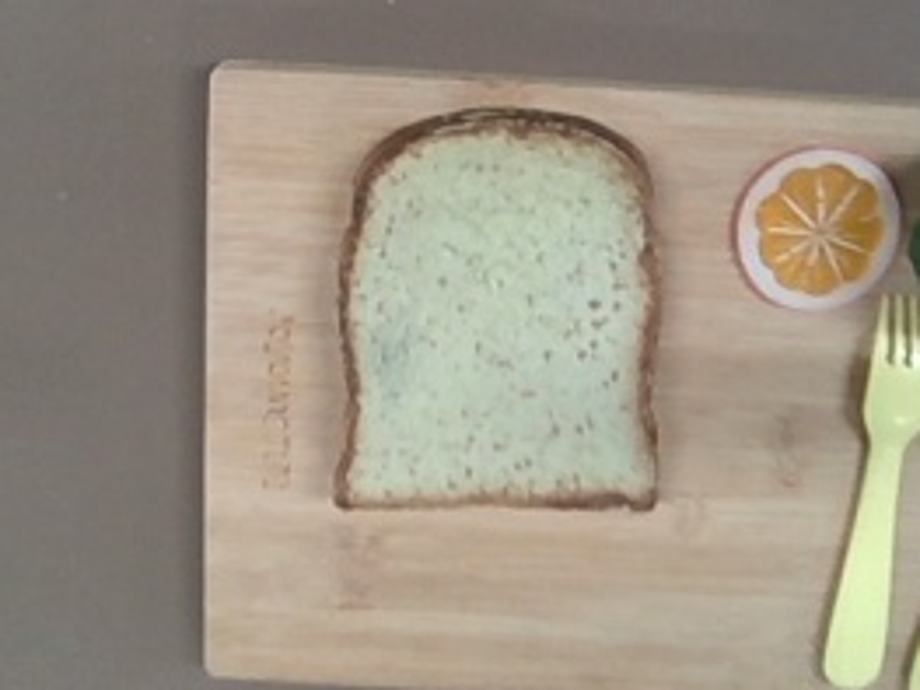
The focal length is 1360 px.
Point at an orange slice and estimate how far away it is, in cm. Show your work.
Pixel: (816, 215)
Edge pixels: (818, 148), (818, 306)
Size in pixels = 306 - 148 = 158 px
Real size ≈ 5.6 cm
Distance = focal length · real size / size in pixels = 1360 · 5.6 / 158 = 48.2 cm
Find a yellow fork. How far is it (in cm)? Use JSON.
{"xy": [904, 362], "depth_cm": 47.3}
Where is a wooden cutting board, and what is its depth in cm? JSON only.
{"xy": [694, 600], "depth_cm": 51.4}
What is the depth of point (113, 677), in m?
0.539
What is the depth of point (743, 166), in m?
0.463
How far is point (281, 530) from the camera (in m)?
0.507
